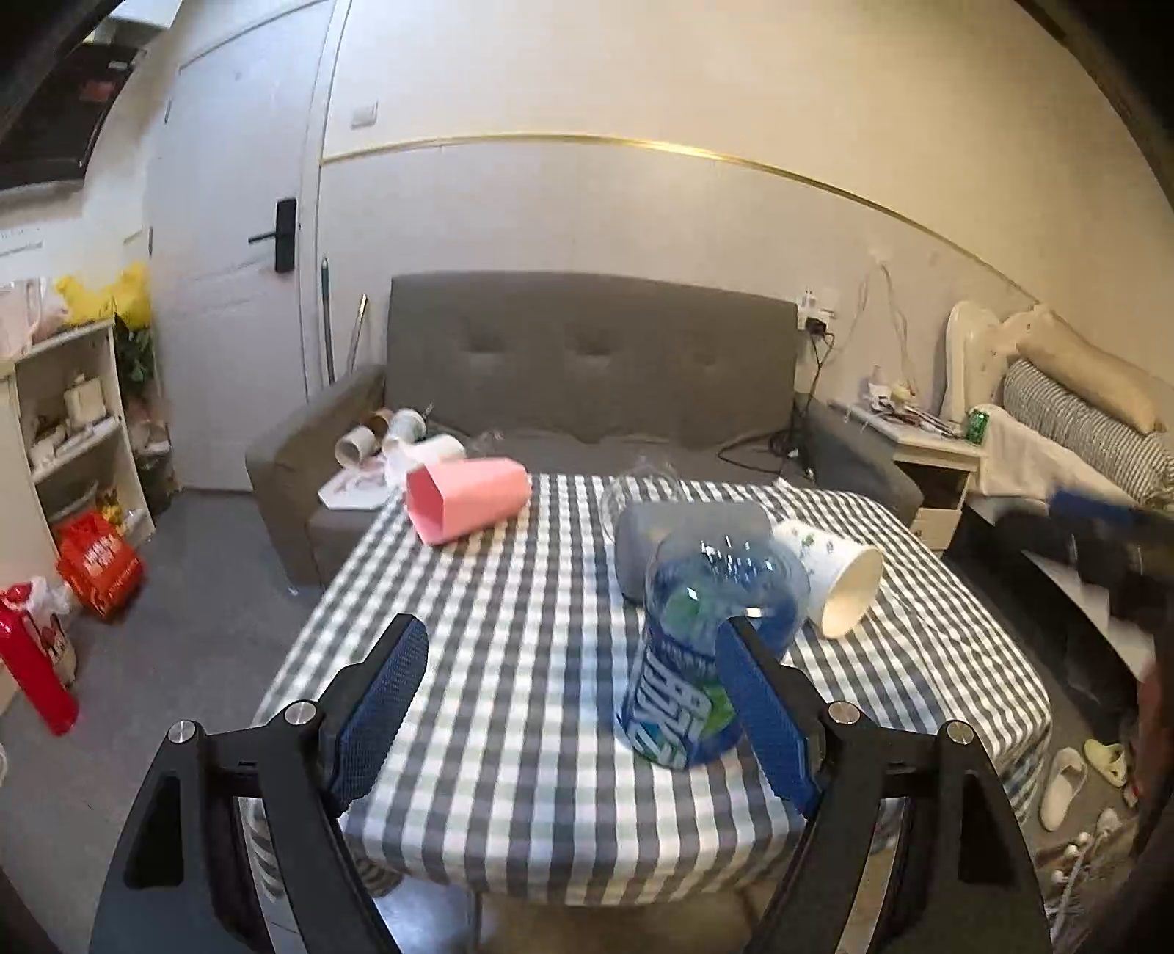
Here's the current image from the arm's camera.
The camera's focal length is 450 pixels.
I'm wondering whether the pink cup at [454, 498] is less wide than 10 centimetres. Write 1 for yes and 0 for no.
1
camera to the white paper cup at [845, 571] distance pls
25.1 centimetres
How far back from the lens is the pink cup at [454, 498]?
33.4 centimetres
